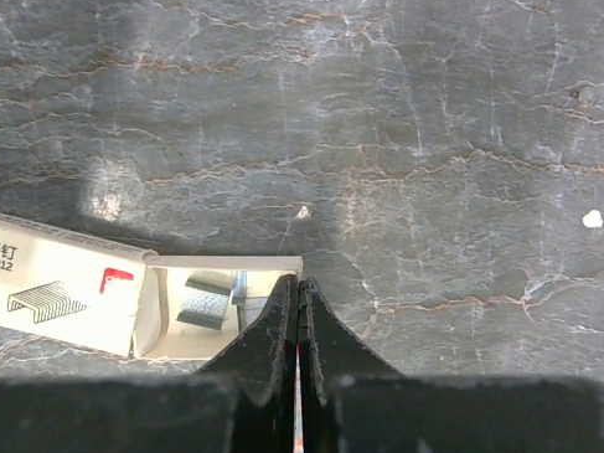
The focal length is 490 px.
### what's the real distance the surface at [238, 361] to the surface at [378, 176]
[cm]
Looks like 8.7 cm.

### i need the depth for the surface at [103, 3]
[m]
Maybe 0.138 m.

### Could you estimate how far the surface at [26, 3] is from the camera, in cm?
The surface at [26, 3] sits about 13.7 cm away.

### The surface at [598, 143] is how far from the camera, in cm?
15.7 cm.

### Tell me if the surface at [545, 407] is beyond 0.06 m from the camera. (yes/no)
No.

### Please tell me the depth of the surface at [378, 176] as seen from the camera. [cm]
The surface at [378, 176] sits about 15.5 cm away.

